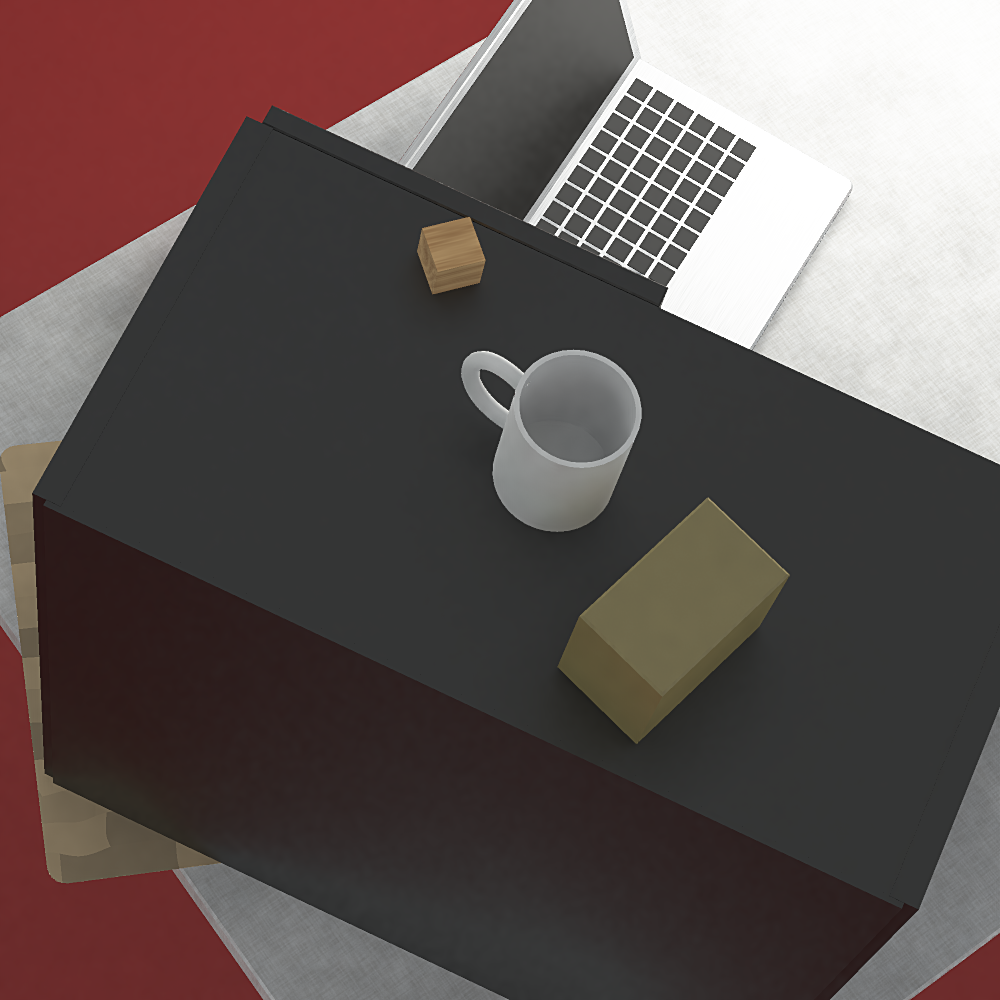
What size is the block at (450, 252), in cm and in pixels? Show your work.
True size ~ 3.8 cm
Opposite edges: (443, 223), (459, 287)
Size in pixels = sqrt((459 - 443)**2 + (287 - 223)**2) = 66 px
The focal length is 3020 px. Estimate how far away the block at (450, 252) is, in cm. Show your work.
Distance from the camera = focal length * true size / size in pixels = 3020 * 3.8 / 66 = 173.9 cm
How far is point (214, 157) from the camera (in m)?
3.05
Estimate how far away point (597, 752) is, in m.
1.64
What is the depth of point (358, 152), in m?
1.77
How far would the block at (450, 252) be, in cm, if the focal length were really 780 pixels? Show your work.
Distance from the camera = focal length * true size / size in pixels = 780 * 3.8 / 66 = 44.9 cm
